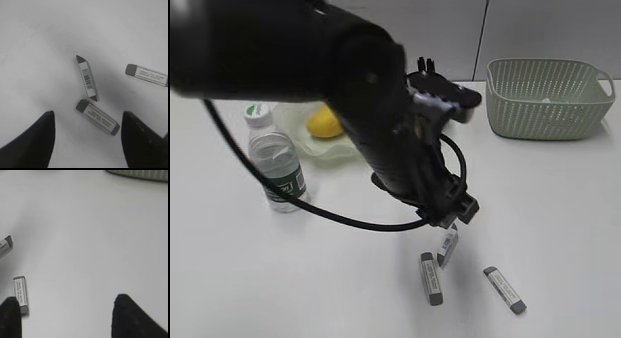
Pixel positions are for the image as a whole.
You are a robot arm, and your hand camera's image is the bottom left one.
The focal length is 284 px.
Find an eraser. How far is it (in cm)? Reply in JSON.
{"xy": [20, 294], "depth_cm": 37.6}
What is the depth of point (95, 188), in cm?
50.7
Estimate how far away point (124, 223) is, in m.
0.45
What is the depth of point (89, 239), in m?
0.44
